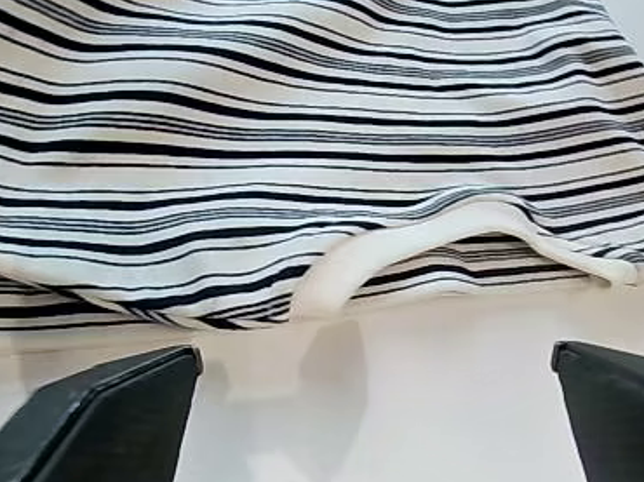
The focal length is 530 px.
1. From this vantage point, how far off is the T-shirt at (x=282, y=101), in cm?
22.4cm
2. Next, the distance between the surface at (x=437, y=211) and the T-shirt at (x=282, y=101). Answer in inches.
3.0in
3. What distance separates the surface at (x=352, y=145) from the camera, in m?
0.222m
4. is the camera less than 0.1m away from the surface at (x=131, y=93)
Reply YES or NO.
NO
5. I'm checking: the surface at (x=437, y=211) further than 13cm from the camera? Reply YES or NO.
YES
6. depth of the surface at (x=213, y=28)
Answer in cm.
22.6cm
